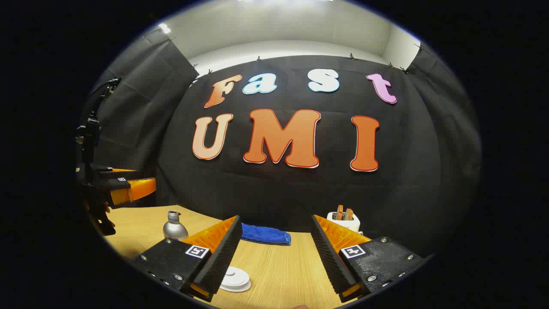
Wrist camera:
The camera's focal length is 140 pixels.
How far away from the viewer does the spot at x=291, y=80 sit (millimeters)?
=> approximately 752 mm
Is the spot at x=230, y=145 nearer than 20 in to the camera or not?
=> no
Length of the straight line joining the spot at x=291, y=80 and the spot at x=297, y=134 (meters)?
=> approximately 0.467 m
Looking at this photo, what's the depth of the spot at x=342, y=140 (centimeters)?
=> approximately 56.2 cm
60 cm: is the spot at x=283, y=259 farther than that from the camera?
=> no
